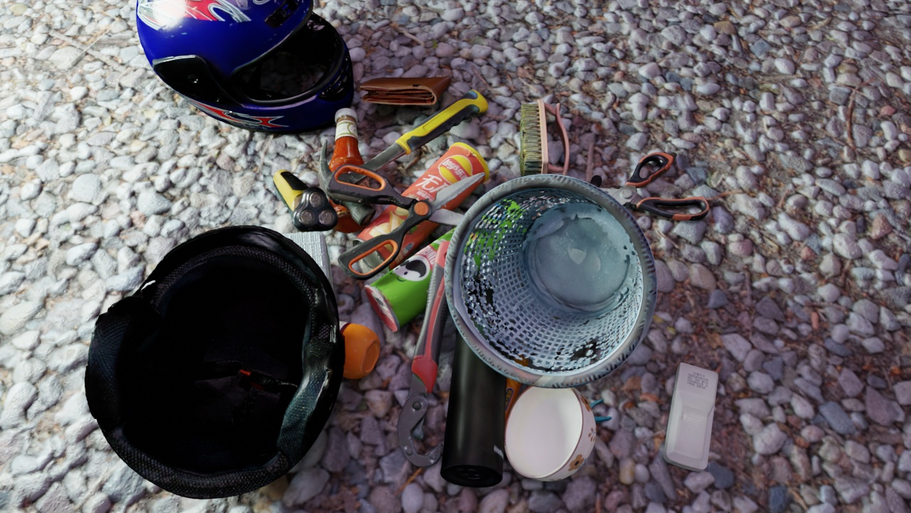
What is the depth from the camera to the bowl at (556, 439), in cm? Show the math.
Opposite edges: (549, 388), (549, 481)
Physical size across the view: about 10.6 cm
Size in the image = 481 - 388 = 93 px
Focal length: about 650 px
Distance from the camera = focal length * physical size / size in the image = 650 * 10.6 / 93 = 74.1 cm
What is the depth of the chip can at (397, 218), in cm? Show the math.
Opposite edges: (353, 276), (480, 155)
Physical size across the view: about 24.4 cm
Size in the image = sqrt((480 - 353)^2 + (276 - 155)^2) = 175 px
Distance from the camera = focal length * physical size / size in the image = 650 * 24.4 / 175 = 90.6 cm
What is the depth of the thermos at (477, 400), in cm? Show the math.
Opposite edges: (462, 338), (449, 483)
Physical size across the view: about 17.1 cm
Size in the image = sqrt((462 - 449)^2 + (483 - 338)^2) = 146 px
Distance from the camera = focal length * physical size / size in the image = 650 * 17.1 / 146 = 76.1 cm
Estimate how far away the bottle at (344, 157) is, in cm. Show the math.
Opposite edges: (340, 109), (355, 231)
Physical size across the view: about 18.0 cm
Size in the image = sqrt((355 - 340)^2 + (231 - 109)^2) = 123 px
Distance from the camera = focal length * physical size / size in the image = 650 * 18.0 / 123 = 95.1 cm
